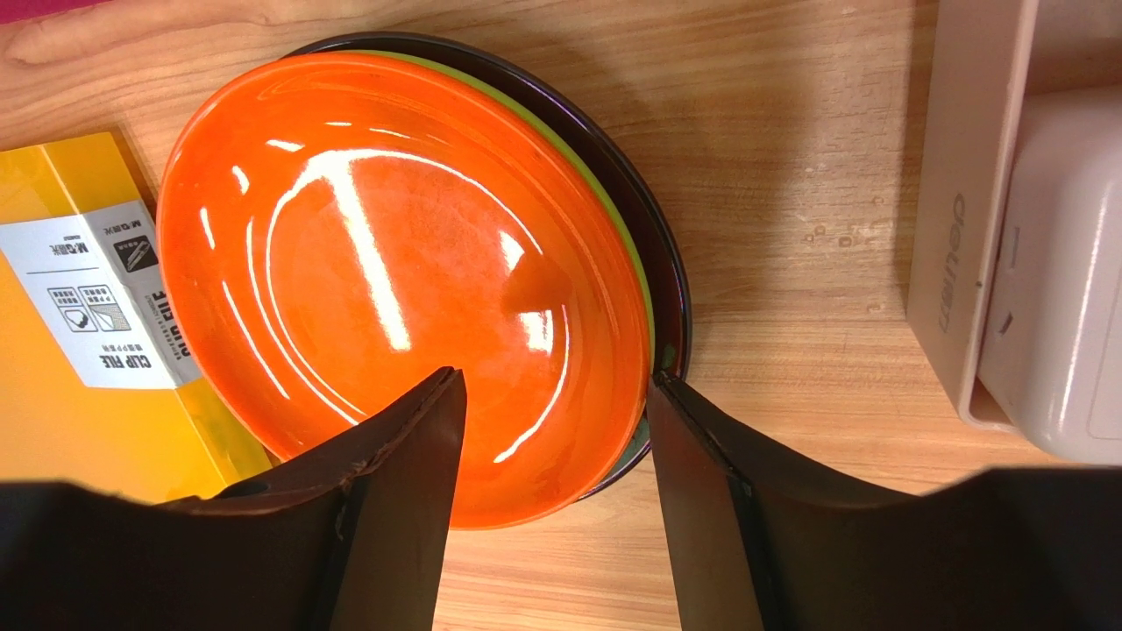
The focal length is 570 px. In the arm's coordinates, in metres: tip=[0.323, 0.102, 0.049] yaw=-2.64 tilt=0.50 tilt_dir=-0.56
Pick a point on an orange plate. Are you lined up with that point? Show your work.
Orange plate: at (395, 276)
Spot straight below the gripper: (563, 356)
Gap right in the picture ≈ -0.052 m
Gap up in the picture ≈ 0.017 m
Picture right, in the arm's axes = (cos(yaw), sin(yaw)) = (cos(-2.64), sin(-2.64)) = (-0.877, -0.481)
Picture up, in the arm's axes = (-sin(yaw), cos(yaw)) = (0.481, -0.877)
Move = gap right · picture right + gap up · picture up = -0.052 · (-0.877, -0.481) + 0.017 · (0.481, -0.877) = (0.054, 0.010) m
New position = tip + move = (0.323, 0.102) + (0.054, 0.010) = (0.377, 0.112) m
Distance to move = √(0.054² + 0.010²) = 0.055 m
Lined up (within 0.02 m)? 0.055 ≥ 0.02, so no
